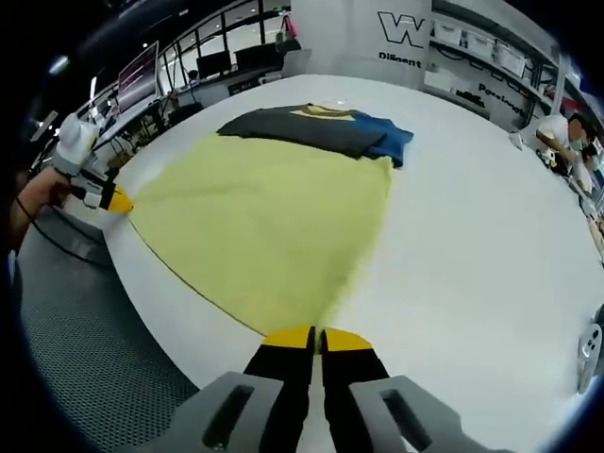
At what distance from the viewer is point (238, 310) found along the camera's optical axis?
136 millimetres

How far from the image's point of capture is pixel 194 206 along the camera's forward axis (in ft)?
0.683

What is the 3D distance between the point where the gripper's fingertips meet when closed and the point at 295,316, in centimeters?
2.4

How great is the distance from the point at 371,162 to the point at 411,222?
0.105 metres

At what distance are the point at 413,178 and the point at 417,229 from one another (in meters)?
0.088

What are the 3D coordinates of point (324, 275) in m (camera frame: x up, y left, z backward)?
(-0.030, -0.008, -0.151)

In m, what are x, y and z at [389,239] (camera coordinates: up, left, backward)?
(-0.003, -0.068, -0.171)

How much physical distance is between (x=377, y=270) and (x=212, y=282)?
137 millimetres

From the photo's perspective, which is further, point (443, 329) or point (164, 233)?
point (164, 233)

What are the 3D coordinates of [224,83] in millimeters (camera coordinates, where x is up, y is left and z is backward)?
(1606, 943, -1465)

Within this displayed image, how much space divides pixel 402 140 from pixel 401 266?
0.229 m

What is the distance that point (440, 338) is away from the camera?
11.4 cm

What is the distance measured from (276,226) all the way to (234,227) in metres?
0.043

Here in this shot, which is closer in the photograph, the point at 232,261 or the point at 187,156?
the point at 232,261

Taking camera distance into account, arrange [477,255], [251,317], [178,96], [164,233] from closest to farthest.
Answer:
[251,317]
[477,255]
[164,233]
[178,96]

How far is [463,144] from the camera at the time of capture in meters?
0.312

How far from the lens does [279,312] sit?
0.134 meters

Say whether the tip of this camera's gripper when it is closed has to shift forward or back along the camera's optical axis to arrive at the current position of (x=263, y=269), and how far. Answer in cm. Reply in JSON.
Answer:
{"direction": "forward", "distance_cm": 2.9}

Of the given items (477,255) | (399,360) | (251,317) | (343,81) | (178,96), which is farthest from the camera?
(178,96)

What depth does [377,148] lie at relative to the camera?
254mm

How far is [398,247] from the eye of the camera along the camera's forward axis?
16.5 centimetres

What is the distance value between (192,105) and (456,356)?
2817 millimetres

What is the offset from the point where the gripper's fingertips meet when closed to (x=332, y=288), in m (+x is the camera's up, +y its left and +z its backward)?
(0.017, -0.003, -0.016)

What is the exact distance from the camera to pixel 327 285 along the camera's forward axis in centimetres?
14.6

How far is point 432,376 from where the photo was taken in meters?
0.097

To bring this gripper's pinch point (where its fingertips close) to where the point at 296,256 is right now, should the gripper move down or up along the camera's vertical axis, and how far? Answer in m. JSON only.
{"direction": "up", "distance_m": 0.039}
